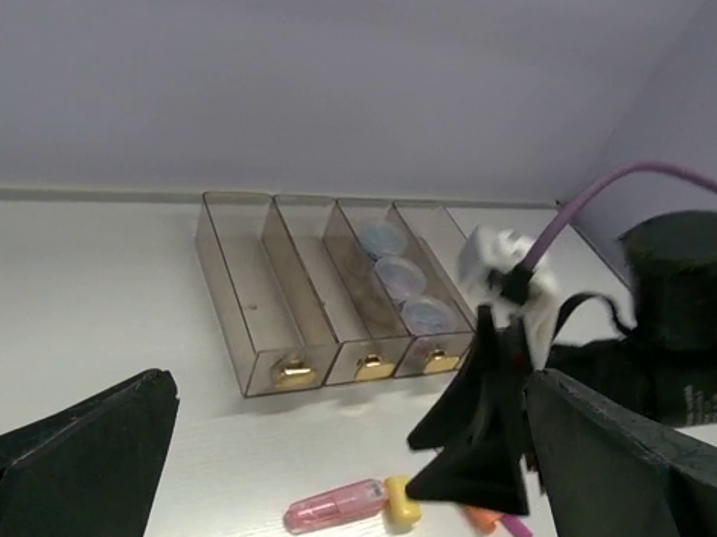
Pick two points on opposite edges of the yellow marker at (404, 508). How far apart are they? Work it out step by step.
True size ≈ 4.1 cm
Opposite edges: (398, 477), (408, 526)
Size in pixels = √((408 - 398)² + (526 - 477)²) = 50 px
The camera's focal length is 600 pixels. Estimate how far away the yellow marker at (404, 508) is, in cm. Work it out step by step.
Distance from the camera = focal length × true size / size in pixels = 600 × 4.1 / 50 = 49.2 cm
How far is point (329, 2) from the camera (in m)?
0.637
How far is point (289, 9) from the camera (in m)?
0.626
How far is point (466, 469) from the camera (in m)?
0.351
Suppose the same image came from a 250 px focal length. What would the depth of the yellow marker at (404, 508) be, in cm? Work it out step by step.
Distance from the camera = focal length × true size / size in pixels = 250 × 4.1 / 50 = 20.5 cm
